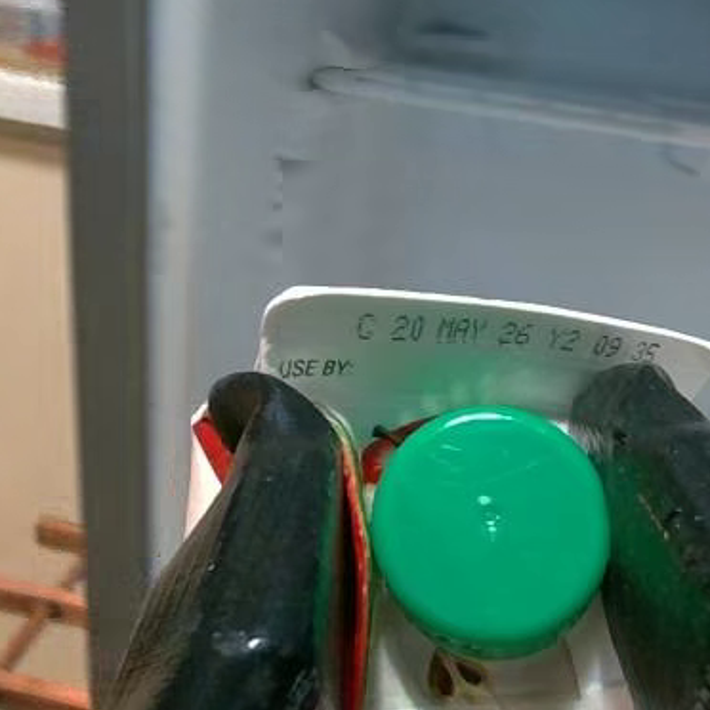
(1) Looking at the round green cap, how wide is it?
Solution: 3 centimeters
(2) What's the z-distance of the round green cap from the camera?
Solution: 8 centimeters
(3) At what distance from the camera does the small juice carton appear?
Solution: 9 centimeters
